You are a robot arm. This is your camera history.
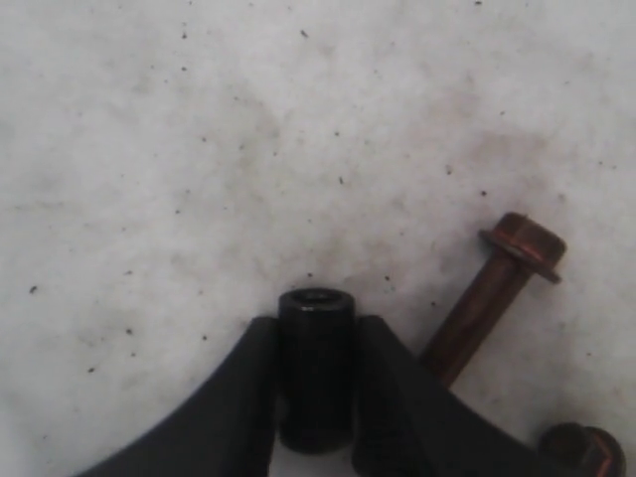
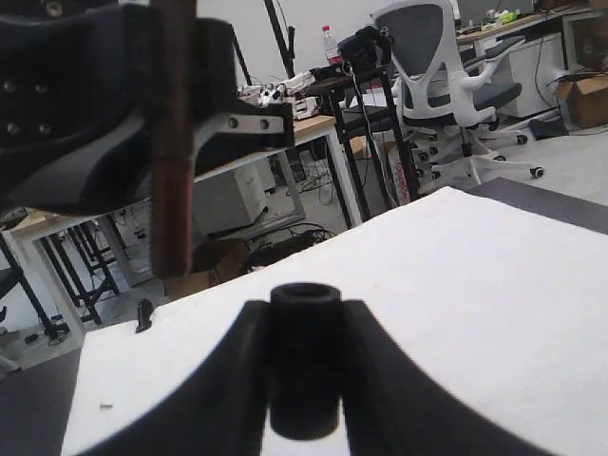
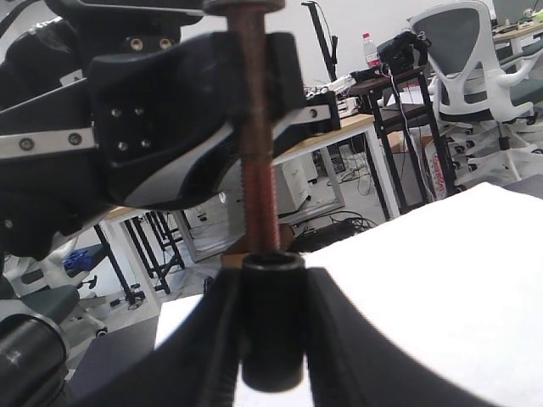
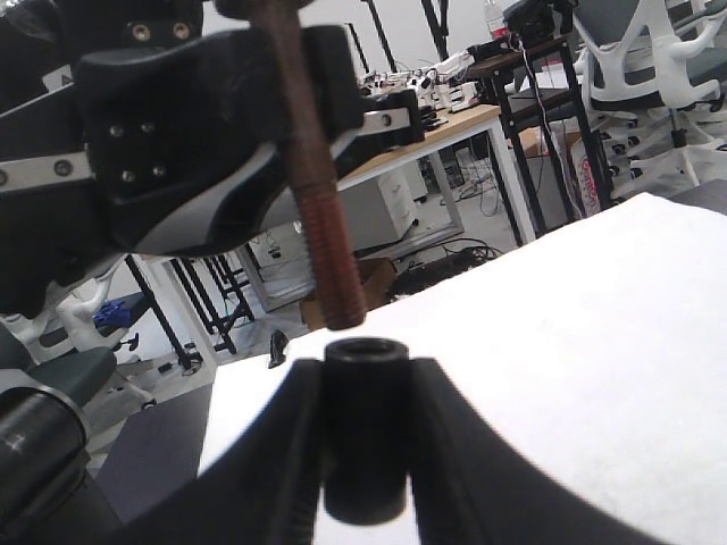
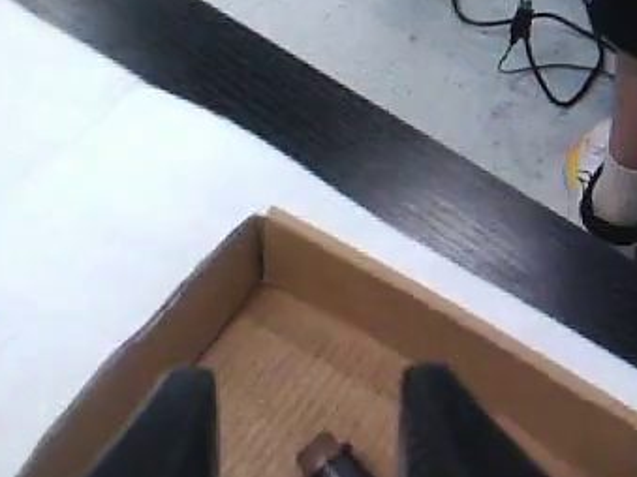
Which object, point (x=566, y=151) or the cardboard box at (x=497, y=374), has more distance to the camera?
point (x=566, y=151)
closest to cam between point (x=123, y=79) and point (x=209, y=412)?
point (x=209, y=412)
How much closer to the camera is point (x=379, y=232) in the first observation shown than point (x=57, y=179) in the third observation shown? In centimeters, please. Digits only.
2.9
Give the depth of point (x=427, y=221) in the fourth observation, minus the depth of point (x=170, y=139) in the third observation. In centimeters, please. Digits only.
301.2
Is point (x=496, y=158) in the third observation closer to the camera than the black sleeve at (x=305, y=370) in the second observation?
no
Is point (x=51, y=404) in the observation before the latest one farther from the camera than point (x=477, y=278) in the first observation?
yes
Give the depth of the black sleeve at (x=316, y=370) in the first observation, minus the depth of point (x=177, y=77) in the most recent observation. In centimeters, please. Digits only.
-30.9
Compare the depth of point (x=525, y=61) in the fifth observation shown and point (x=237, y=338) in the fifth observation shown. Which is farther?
point (x=525, y=61) in the fifth observation shown
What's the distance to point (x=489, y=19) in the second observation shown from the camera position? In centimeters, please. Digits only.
331.9
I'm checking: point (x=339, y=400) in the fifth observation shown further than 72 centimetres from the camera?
no
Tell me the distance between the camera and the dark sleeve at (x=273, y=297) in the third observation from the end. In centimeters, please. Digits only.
10.4
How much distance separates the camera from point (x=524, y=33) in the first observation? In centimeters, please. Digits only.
12.0
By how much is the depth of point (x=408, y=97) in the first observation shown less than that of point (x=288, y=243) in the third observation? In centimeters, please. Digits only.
205.2
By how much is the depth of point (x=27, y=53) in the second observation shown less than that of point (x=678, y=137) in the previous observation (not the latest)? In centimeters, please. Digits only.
228.7
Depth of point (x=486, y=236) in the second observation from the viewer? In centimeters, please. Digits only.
58.4
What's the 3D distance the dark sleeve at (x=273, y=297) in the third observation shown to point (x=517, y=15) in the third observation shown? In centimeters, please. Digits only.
392.4
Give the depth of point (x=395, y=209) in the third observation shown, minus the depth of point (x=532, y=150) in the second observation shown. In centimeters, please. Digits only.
-82.1
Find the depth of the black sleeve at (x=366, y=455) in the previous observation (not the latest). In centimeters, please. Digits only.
10.4
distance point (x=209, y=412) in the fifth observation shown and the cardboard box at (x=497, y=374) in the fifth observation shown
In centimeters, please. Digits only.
24.2
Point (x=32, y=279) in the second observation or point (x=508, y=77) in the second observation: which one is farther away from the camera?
point (x=508, y=77) in the second observation
